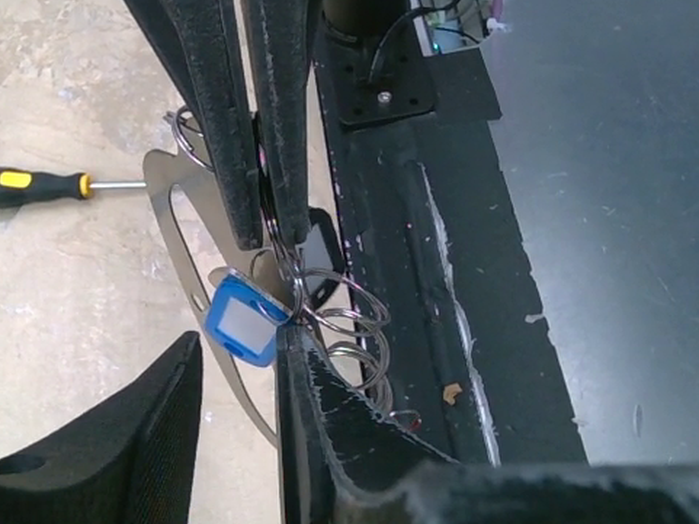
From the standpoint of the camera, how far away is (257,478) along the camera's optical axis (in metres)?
0.364

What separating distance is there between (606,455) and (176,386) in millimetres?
314

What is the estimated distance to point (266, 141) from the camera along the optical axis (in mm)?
104

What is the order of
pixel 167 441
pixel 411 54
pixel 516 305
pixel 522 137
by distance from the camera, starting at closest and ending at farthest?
pixel 167 441
pixel 516 305
pixel 522 137
pixel 411 54

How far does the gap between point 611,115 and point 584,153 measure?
0.119ft

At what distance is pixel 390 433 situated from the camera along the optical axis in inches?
3.46

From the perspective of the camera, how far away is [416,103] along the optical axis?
0.453 meters

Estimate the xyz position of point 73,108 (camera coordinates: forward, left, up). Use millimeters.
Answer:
(482, 225, 125)

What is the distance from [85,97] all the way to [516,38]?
342 mm

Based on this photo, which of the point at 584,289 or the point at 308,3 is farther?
the point at 584,289

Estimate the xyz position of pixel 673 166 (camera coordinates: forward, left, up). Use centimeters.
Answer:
(42.5, -20.8, 6.3)

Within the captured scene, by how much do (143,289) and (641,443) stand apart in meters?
0.313

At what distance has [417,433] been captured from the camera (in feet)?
1.207

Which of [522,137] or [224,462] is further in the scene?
[522,137]

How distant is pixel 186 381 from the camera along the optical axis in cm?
11.0

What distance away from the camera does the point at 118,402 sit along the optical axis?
9.5 cm

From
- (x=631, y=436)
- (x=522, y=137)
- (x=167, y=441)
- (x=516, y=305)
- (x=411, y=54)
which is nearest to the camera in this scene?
(x=167, y=441)

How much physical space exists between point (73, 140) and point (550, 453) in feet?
1.309

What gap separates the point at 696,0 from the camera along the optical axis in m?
0.478

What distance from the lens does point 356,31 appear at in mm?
455

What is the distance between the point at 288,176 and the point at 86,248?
36.9 centimetres

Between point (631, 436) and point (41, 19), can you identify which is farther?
point (41, 19)

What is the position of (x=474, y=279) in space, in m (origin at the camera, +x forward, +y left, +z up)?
(0.400, -0.076, -0.010)
